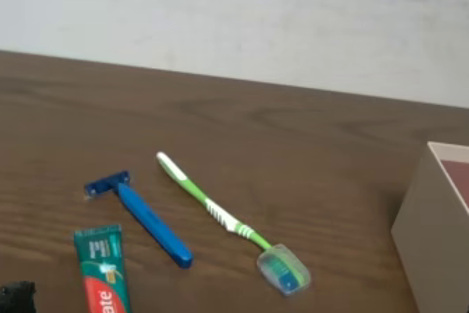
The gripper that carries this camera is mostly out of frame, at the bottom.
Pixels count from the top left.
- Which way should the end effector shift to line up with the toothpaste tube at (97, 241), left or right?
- left
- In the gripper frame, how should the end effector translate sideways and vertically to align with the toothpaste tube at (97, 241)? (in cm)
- You'd move 10.5cm to the left and 13.1cm down.
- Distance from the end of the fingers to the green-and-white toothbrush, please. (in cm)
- About 23.1cm from the green-and-white toothbrush.
